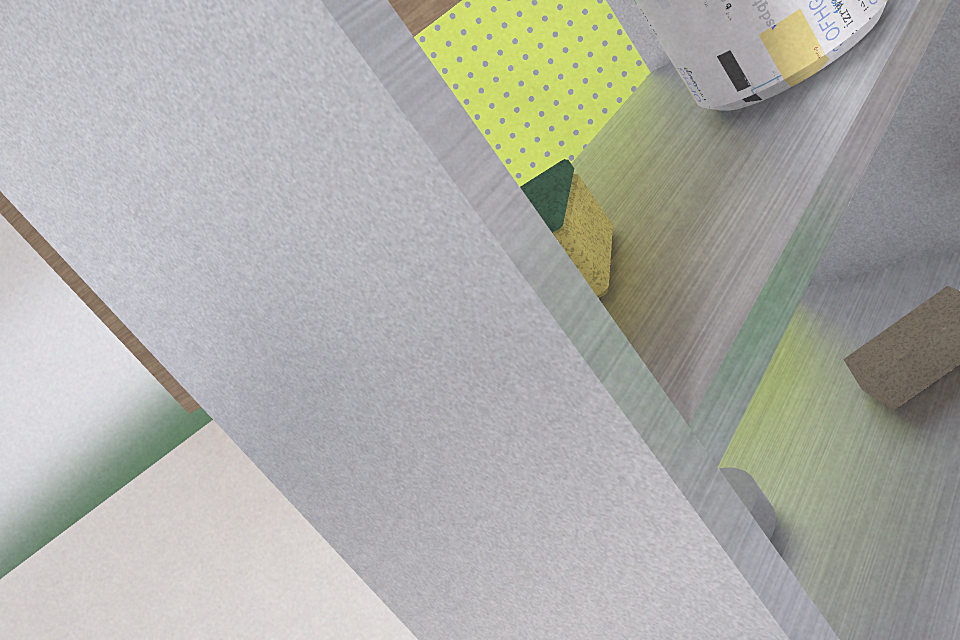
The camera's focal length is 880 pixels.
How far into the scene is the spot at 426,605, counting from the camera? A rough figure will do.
About 333 millimetres
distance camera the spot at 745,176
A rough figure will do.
About 307 millimetres
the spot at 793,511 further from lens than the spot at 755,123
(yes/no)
Yes
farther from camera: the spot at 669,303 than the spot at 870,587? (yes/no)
No
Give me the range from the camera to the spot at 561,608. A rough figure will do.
About 271 millimetres
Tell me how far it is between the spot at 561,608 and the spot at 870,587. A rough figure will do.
About 163 millimetres
